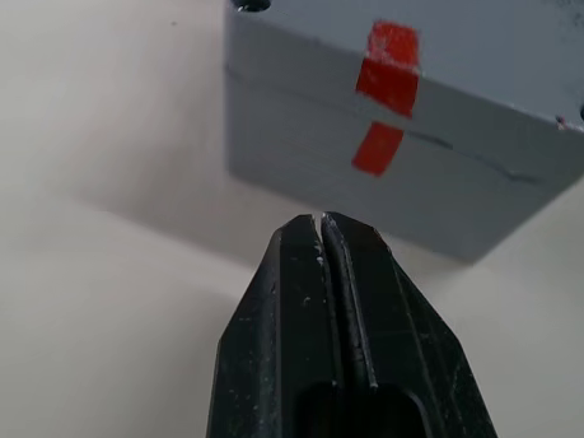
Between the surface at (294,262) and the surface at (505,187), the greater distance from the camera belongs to the surface at (505,187).
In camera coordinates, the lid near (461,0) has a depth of 10 centimeters.
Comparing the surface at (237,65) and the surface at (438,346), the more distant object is the surface at (237,65).
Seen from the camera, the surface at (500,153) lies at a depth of 10 centimeters.
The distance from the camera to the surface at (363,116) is 10 centimeters.
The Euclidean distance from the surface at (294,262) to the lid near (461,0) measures 7 centimeters.
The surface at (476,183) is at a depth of 11 centimeters.
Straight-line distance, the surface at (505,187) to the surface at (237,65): 6 centimeters.
